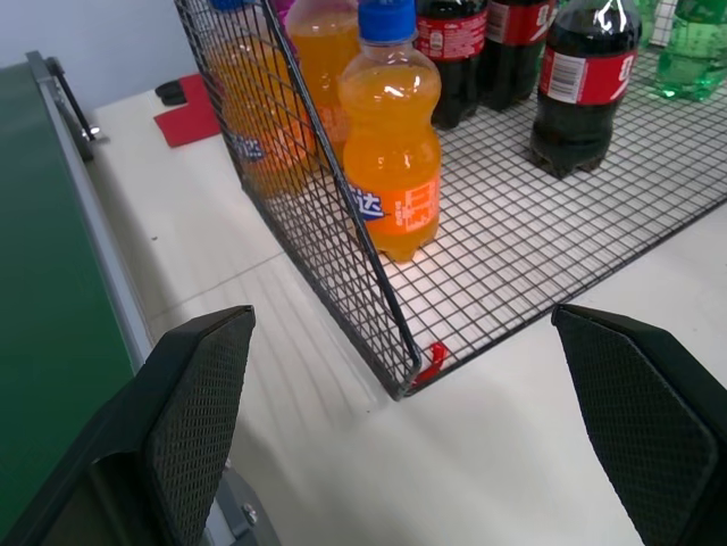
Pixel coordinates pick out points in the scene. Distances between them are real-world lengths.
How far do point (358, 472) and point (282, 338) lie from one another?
3.86 inches

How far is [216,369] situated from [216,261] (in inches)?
10.74

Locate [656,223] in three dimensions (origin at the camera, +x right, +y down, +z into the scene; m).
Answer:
(0.207, -0.039, 0.311)

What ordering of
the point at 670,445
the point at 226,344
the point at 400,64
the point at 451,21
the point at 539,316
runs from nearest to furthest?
the point at 670,445 → the point at 226,344 → the point at 400,64 → the point at 539,316 → the point at 451,21

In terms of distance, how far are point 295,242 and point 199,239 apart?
0.282 feet

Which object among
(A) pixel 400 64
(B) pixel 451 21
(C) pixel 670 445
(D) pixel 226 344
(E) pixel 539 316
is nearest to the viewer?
(C) pixel 670 445

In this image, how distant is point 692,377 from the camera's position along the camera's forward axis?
0.218 ft

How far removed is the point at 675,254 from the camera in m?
0.29

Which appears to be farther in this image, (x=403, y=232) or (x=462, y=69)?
(x=462, y=69)

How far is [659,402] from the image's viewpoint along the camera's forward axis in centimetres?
6.8

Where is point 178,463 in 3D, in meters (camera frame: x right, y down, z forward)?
(-0.027, 0.027, 0.065)

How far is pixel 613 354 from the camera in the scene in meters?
0.08

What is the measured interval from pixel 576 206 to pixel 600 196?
0.02m

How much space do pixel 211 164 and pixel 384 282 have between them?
12.61 inches

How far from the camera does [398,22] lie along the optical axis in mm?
212

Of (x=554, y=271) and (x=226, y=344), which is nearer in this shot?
(x=226, y=344)

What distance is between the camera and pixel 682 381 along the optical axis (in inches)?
2.59

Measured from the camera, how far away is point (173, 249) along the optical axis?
0.35 meters

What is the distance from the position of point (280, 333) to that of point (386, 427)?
3.65 inches

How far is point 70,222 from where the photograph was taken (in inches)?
10.70

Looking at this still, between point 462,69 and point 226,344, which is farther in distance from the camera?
point 462,69

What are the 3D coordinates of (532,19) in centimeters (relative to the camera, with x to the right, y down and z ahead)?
(13.9, -21.4, 36.2)

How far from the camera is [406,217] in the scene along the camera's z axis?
27.8 cm
